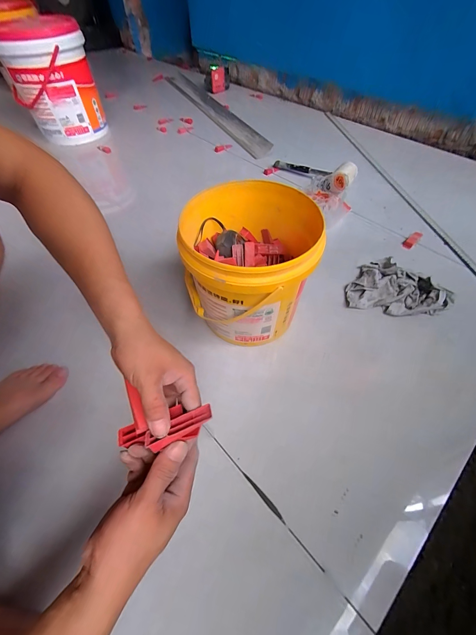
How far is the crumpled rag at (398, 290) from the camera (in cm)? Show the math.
Endpoints: (349, 282), (453, 302)
Actual size ≈ 25.9 cm
Size in pixels = √((453 − 349)² + (302 − 282)²) = 106 px
Focal length ≈ 270 px
Depth = focal length × actual size / size in pixels = 270 × 25.9 / 106 = 66.0 cm
